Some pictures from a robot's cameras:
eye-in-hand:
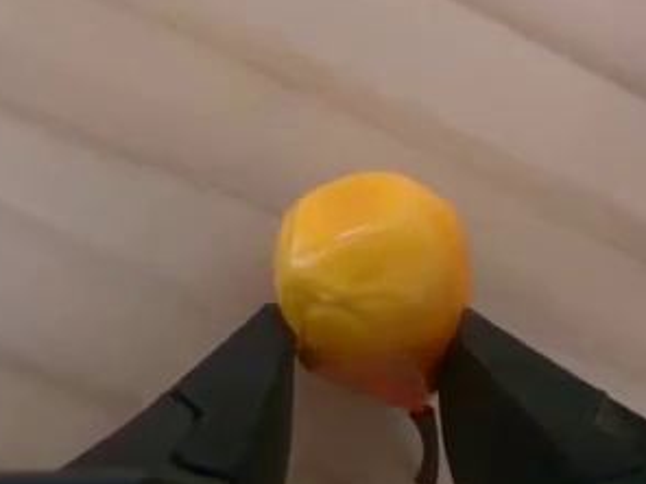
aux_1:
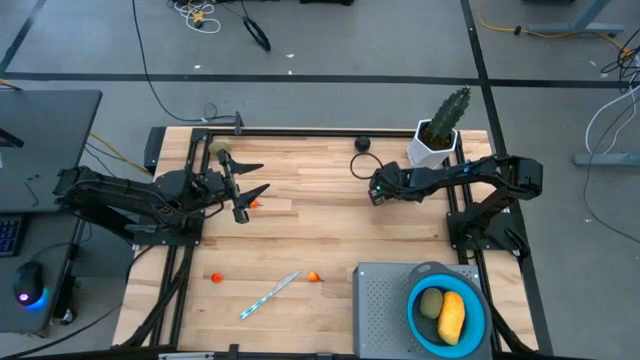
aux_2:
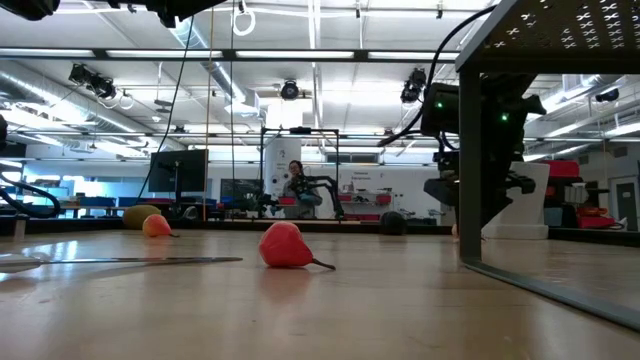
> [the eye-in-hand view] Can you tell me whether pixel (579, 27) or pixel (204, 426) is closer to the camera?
pixel (204, 426)
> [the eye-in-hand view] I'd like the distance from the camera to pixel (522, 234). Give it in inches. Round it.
5
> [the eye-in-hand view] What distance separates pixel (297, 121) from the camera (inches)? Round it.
5
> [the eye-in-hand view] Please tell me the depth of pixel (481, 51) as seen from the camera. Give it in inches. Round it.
5
